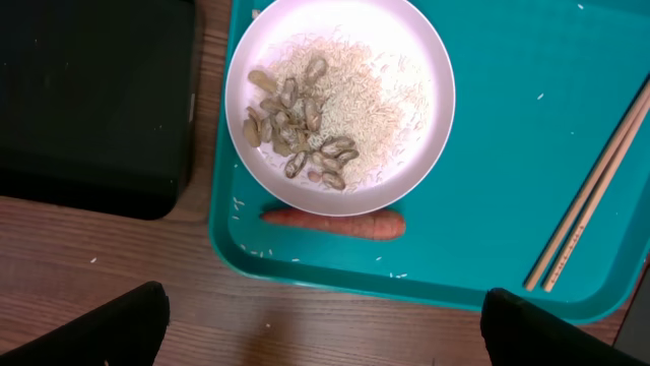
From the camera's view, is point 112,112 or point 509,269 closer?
point 112,112

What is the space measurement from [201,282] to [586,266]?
0.386 metres

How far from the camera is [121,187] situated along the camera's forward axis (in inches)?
11.66

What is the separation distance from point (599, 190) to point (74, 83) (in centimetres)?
47.9

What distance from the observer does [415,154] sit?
29.1 cm

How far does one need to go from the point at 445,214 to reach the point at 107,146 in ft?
1.025

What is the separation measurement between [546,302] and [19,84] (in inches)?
20.89

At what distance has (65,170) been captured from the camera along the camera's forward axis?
0.956ft

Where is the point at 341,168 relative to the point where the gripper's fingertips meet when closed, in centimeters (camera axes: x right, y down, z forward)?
(1.5, -4.7, 19.3)

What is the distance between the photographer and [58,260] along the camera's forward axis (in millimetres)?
314

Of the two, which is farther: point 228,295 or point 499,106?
point 228,295

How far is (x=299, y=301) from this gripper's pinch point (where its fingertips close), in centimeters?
25.3

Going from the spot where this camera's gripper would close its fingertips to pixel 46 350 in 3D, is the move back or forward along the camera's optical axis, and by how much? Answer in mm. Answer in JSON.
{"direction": "back", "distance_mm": 38}

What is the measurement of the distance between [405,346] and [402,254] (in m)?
0.108

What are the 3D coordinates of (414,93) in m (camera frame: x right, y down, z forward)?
(0.076, -0.077, 0.281)

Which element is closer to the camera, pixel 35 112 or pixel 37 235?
pixel 35 112

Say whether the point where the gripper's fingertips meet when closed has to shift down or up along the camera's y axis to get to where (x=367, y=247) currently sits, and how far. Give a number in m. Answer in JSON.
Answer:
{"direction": "down", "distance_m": 0.027}

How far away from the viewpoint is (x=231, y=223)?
307 mm

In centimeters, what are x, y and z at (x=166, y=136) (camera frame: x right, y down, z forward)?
(-14.0, -4.1, 28.7)

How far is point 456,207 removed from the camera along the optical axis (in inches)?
12.24

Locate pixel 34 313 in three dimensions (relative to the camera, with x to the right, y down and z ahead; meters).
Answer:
(-0.292, 0.130, 0.327)

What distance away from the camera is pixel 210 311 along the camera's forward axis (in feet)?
1.090

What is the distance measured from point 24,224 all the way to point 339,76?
0.320 meters

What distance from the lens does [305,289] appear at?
33.0 cm

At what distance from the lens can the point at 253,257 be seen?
31.5cm
